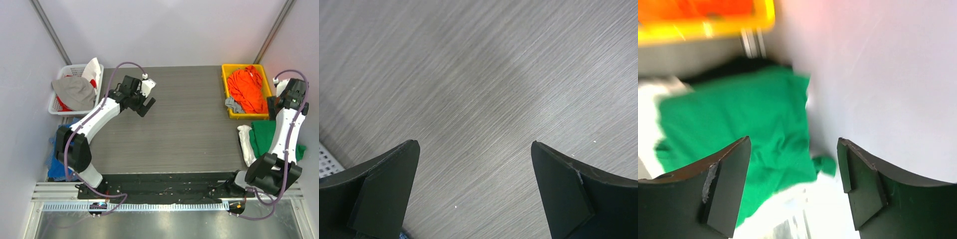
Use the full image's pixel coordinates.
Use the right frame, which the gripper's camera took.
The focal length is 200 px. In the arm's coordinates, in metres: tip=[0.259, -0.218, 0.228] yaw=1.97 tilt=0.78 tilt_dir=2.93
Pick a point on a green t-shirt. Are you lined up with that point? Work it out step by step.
Green t-shirt: at (738, 114)
Going straight down, the gripper lands at: (751, 112)
Error right in the image: about -0.017 m
Error up in the image: about -0.001 m
Image right, in the arm's axes = (cos(yaw), sin(yaw)) = (cos(1.97), sin(1.97)) = (-0.389, 0.921)
Image up, in the arm's axes = (-sin(yaw), cos(yaw)) = (-0.921, -0.389)
Move = error right * image right + error up * image up = -0.017 * (-0.389, 0.921) + (-0.001) * (-0.921, -0.389) = (0.008, -0.015) m
Goal = tip + move = (0.259, -0.218) + (0.008, -0.015) = (0.267, -0.233) m
Distance to move = sqrt(0.008^2 + (-0.015)^2) = 0.017 m
Lined up (within 0.02 m)? 0.017 < 0.02, so yes
